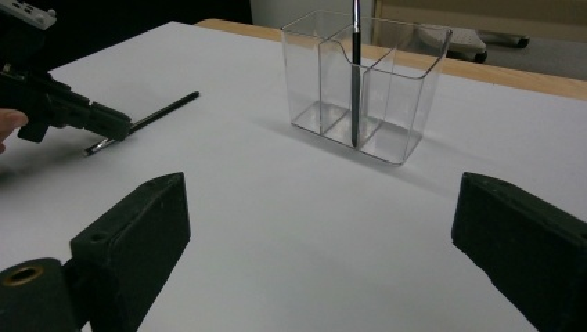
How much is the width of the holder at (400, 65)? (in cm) 13 centimeters
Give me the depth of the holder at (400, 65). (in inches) 10 inches
